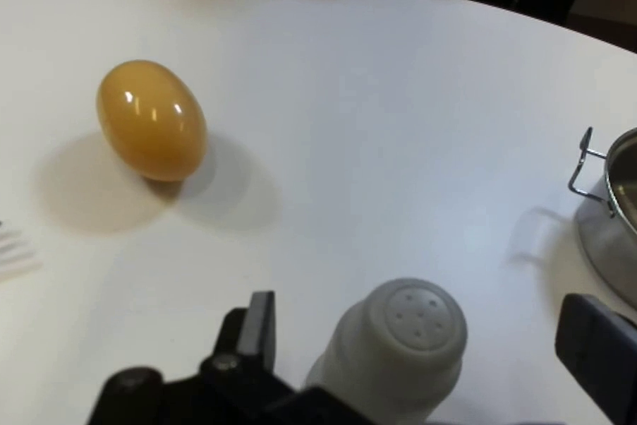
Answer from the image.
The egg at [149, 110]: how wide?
0.056 m
